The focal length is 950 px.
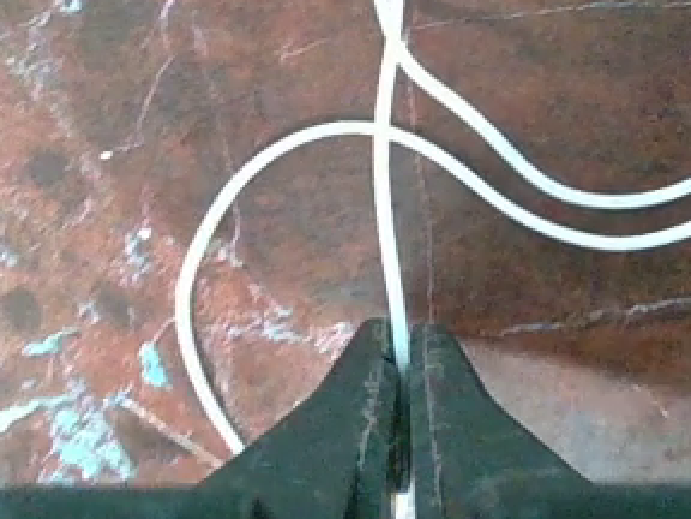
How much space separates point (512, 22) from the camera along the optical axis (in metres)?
0.14

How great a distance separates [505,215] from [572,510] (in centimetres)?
11.8

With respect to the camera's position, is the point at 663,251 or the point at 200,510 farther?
the point at 663,251

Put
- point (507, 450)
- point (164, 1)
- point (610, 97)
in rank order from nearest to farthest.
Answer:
point (507, 450)
point (610, 97)
point (164, 1)

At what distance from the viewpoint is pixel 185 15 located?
16.2 centimetres

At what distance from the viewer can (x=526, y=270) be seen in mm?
150

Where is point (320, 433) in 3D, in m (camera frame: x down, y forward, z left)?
(0.018, 0.096, 0.002)

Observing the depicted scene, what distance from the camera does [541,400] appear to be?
154 millimetres

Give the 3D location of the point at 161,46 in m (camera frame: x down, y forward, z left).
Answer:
(-0.037, 0.165, 0.032)

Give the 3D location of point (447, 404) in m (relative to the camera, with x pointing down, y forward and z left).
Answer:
(0.016, 0.104, -0.011)

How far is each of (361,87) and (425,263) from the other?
0.03m

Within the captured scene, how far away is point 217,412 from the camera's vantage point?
176 mm

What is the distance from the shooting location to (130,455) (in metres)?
0.18

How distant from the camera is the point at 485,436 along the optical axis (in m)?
0.09

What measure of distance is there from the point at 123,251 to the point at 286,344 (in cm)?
3.5

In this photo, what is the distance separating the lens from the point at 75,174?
0.579 feet

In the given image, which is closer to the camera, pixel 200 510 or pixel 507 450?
pixel 200 510

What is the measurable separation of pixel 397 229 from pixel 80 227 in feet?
0.20

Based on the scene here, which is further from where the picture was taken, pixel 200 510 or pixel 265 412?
pixel 265 412

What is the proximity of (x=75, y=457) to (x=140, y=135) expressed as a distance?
2.60 inches

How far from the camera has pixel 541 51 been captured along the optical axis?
0.467 ft

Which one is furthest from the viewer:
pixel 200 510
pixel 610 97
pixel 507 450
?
pixel 610 97

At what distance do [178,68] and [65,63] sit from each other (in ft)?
0.07
